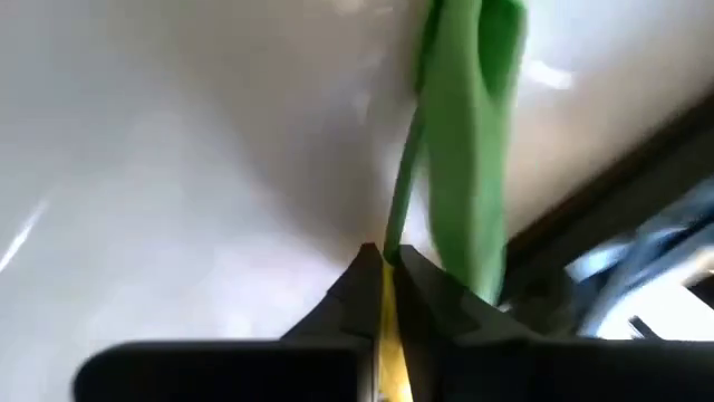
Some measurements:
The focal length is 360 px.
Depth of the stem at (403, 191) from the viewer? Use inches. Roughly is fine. 4 in
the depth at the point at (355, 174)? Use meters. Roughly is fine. 0.10 m
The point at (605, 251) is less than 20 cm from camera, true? Yes
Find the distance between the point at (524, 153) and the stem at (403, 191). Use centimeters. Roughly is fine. 5 cm
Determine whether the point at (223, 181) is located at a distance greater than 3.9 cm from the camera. Yes
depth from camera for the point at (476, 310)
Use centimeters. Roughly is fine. 7 cm
